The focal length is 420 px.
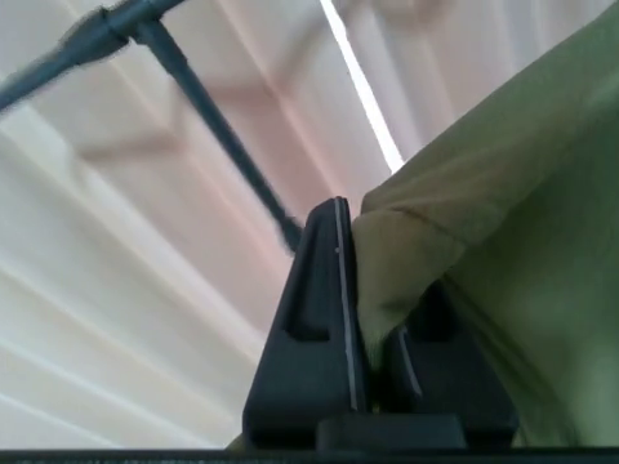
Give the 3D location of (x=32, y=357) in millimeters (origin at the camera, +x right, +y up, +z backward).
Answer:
(-591, -269, -925)

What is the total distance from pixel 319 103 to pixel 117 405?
895 mm

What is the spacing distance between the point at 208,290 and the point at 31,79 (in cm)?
47.8

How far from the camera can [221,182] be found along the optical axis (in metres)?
0.71

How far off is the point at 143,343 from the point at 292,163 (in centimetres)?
50.3

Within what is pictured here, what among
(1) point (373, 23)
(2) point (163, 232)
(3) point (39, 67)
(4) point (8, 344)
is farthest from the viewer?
(4) point (8, 344)

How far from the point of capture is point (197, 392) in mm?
1034

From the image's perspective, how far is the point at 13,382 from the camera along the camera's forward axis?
98.3cm

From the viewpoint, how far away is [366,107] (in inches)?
24.72

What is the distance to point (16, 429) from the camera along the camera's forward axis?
3.689 feet

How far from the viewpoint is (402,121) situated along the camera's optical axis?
0.66m

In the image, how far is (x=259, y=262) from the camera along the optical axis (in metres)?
0.82

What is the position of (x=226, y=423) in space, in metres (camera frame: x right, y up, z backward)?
(-0.224, -0.516, -1.154)

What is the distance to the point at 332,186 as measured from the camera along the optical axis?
2.477 feet

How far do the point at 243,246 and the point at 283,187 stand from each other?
5.63 inches

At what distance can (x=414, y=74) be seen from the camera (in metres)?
0.62

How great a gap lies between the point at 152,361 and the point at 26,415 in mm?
430

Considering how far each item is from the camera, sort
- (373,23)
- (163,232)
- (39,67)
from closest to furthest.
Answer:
(39,67)
(373,23)
(163,232)

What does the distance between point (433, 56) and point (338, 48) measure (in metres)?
0.14

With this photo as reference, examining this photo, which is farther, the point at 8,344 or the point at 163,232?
the point at 8,344

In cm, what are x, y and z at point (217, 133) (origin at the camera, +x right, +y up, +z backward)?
(-9.2, 9.9, -43.2)

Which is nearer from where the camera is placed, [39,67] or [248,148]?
[39,67]

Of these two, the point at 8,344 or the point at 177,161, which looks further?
the point at 8,344
